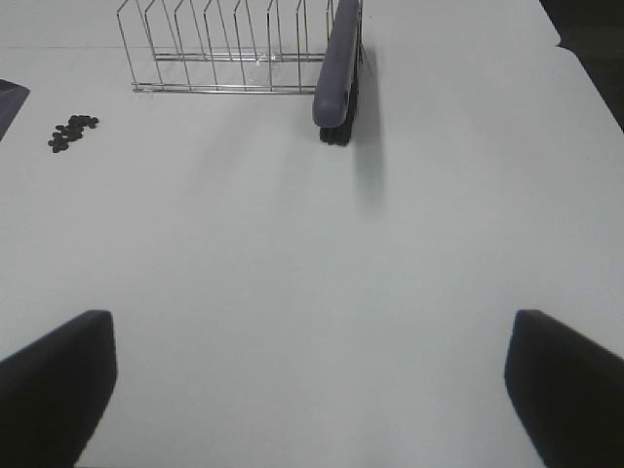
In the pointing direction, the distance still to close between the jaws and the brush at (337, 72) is 35 centimeters.
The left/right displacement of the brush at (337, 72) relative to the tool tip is 3 centimeters right.
